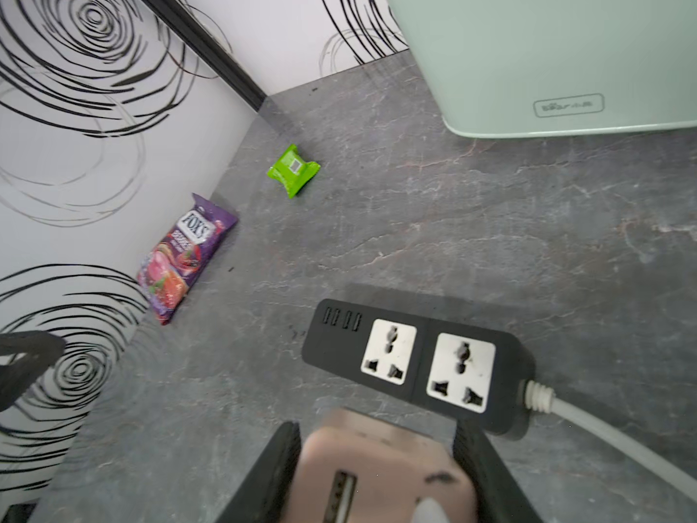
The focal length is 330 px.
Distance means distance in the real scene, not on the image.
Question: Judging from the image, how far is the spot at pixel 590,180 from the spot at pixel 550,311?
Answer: 89 mm

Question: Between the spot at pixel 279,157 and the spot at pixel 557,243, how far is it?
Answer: 400 mm

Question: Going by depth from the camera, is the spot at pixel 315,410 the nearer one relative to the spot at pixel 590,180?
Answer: no

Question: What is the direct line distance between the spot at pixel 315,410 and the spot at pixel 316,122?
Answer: 359 mm

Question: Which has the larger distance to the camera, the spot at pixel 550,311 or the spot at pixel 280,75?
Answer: the spot at pixel 280,75

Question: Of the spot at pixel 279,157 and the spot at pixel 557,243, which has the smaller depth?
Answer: the spot at pixel 557,243

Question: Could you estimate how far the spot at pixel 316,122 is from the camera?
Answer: 470 mm

